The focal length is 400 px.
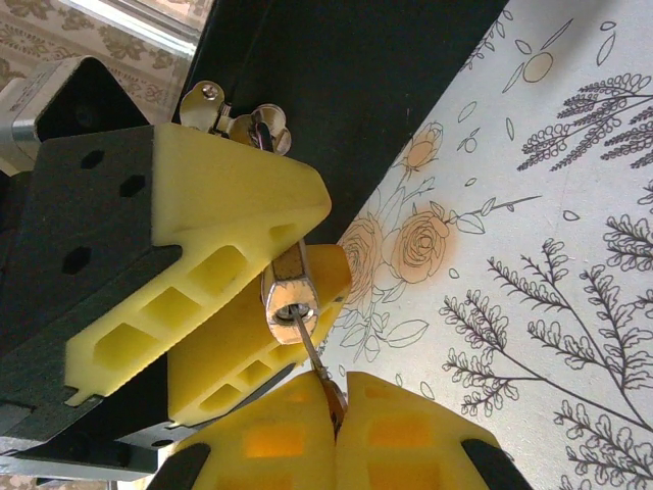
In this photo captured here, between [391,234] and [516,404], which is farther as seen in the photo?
[391,234]

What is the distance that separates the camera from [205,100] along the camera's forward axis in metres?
0.123

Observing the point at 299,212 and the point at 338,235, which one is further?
the point at 338,235

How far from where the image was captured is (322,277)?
113mm

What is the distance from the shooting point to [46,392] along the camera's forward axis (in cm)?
7.2

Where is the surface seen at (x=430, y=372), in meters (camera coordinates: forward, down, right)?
(0.123, 0.039, 0.031)

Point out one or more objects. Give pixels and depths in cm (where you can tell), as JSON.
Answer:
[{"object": "small brass padlock", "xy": [290, 293], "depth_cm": 9.1}, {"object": "key", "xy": [314, 359]}]

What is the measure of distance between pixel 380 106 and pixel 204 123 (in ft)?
0.205

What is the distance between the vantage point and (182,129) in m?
0.088

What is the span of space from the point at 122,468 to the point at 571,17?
0.574 ft

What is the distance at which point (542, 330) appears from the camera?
0.096m

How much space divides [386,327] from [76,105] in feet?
0.434

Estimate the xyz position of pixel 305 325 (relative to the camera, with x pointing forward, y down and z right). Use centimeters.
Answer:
(10.2, 2.0, -0.6)

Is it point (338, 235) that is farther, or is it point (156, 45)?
point (156, 45)

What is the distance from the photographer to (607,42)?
100 mm

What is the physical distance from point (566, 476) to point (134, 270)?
97mm

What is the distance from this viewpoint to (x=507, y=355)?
0.336 feet

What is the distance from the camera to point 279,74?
123 mm
